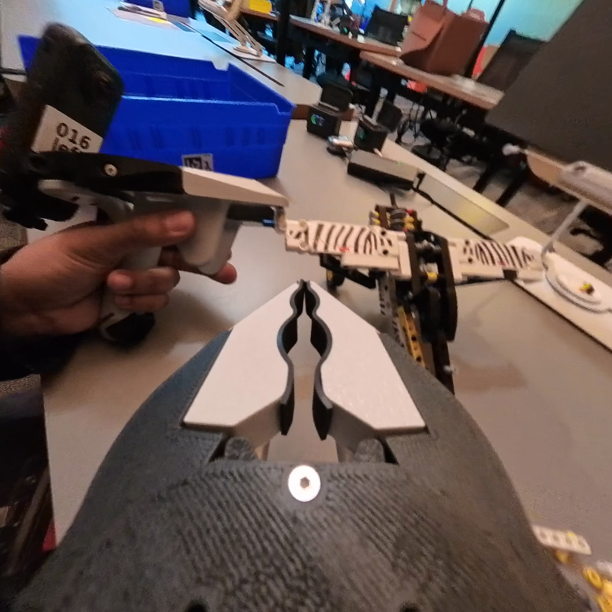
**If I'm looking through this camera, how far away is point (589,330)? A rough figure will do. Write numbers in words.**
Thirty-three centimetres

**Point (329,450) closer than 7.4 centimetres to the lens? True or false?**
False

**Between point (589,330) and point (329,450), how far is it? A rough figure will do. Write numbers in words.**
Thirty-eight centimetres

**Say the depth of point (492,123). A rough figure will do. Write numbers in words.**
Thirty-four centimetres

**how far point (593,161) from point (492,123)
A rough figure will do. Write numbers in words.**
Twelve centimetres

